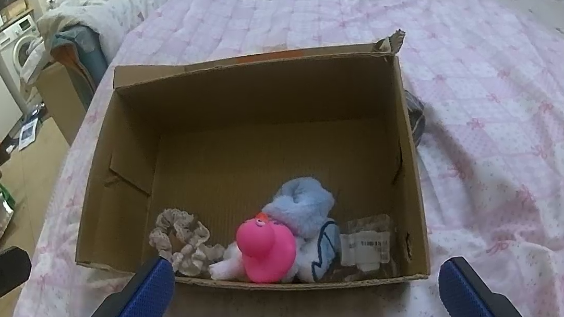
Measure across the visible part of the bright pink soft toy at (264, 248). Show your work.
Actual size: about 4.0 cm
Opposite edges: (242, 255), (295, 240)
Apparent size = sqrt((295 - 242)^2 + (255 - 240)^2) = 55 px
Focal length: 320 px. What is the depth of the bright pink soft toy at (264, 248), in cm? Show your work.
Distance = focal length * actual size / apparent size = 320 * 4.0 / 55 = 23.3 cm
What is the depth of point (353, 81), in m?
0.288
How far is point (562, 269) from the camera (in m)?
0.201
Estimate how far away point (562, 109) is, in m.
0.340
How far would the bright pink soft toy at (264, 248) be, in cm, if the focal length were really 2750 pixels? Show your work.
Distance = focal length * actual size / apparent size = 2750 * 4.0 / 55 = 200.0 cm
